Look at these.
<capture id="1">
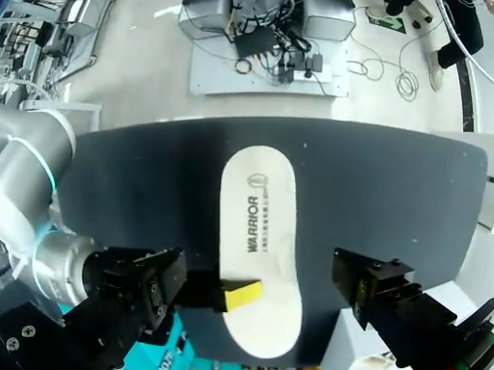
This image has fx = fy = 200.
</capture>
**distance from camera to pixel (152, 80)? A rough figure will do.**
approx. 101cm

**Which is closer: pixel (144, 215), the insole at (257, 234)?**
the insole at (257, 234)

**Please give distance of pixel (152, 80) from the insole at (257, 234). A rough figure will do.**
approx. 122cm

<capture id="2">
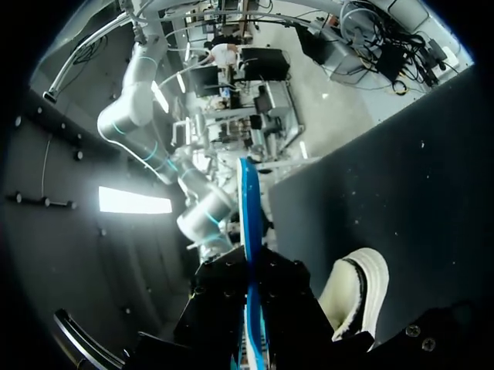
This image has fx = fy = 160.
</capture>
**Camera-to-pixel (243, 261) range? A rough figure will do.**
approx. 9cm

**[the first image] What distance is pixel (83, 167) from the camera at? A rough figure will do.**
approx. 37cm

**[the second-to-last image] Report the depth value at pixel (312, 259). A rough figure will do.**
approx. 34cm

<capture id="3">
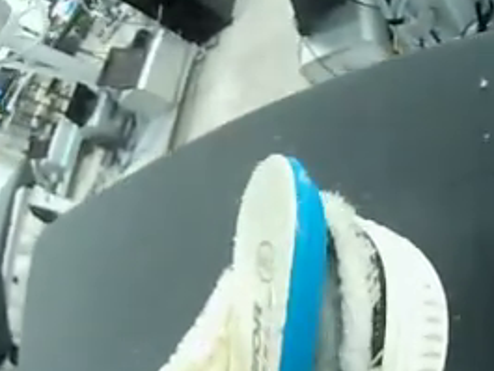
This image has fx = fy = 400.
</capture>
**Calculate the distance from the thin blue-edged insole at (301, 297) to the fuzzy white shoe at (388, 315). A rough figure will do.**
approx. 3cm

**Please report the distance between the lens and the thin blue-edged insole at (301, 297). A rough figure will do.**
approx. 10cm

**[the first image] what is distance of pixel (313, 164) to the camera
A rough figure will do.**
approx. 30cm

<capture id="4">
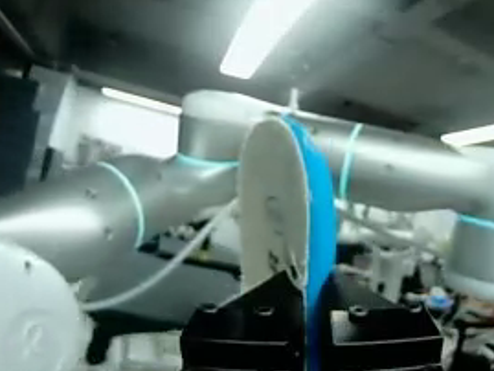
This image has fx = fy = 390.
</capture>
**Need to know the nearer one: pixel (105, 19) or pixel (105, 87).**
pixel (105, 19)

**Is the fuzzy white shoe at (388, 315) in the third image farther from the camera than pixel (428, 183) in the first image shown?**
no

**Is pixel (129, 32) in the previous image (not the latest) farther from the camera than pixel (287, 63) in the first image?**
yes

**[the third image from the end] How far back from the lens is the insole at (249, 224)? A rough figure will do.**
approx. 10cm

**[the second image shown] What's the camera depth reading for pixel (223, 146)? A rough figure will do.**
approx. 370cm

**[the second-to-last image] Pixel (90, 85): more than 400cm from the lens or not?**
no

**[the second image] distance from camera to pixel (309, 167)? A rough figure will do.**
approx. 32cm

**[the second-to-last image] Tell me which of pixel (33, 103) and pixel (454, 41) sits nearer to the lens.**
pixel (454, 41)

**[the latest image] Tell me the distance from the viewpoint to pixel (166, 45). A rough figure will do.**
approx. 430cm

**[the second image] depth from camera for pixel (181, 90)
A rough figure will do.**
approx. 442cm

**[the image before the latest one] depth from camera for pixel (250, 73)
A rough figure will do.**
approx. 168cm

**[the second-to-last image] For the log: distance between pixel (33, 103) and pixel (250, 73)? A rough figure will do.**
approx. 271cm

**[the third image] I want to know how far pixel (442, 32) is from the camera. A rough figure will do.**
approx. 89cm

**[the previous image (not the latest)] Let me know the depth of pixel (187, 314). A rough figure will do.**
approx. 24cm

